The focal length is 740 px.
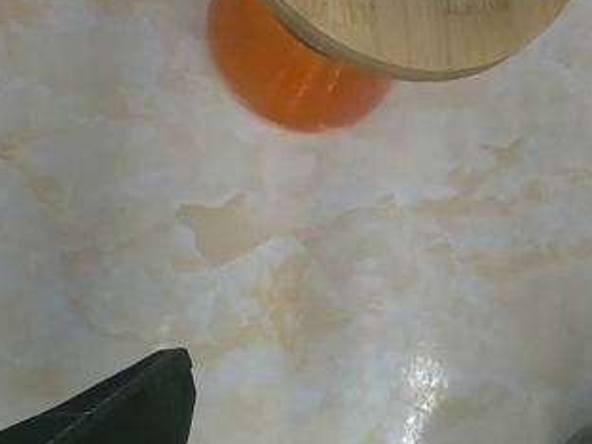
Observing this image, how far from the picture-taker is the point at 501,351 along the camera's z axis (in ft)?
1.18

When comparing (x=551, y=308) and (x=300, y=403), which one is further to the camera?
(x=551, y=308)

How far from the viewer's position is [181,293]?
330 mm

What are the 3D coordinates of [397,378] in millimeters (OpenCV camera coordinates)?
(48, 74, 345)

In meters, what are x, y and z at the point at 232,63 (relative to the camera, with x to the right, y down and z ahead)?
(-0.027, -0.070, 0.344)

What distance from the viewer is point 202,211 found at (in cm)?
33.7

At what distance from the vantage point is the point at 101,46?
1.109ft

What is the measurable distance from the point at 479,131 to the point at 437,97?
27 millimetres

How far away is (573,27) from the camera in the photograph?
39.3 centimetres

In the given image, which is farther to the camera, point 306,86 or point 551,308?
point 551,308

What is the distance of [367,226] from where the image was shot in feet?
1.16

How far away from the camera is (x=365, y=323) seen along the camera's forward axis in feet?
1.13

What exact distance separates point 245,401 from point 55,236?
0.11 metres

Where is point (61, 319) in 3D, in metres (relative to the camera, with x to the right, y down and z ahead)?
(-0.096, 0.041, 0.318)

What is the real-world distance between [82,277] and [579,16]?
0.942ft

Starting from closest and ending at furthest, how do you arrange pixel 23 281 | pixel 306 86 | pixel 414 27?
pixel 414 27 < pixel 23 281 < pixel 306 86

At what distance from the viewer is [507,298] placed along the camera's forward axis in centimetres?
36.3

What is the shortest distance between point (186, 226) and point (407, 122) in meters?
0.12

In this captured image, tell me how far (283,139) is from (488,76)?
0.11 m

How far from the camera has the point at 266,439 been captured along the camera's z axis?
32.8 cm

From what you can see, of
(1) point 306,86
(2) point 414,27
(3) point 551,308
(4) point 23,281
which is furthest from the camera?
(3) point 551,308

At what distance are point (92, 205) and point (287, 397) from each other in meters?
0.12
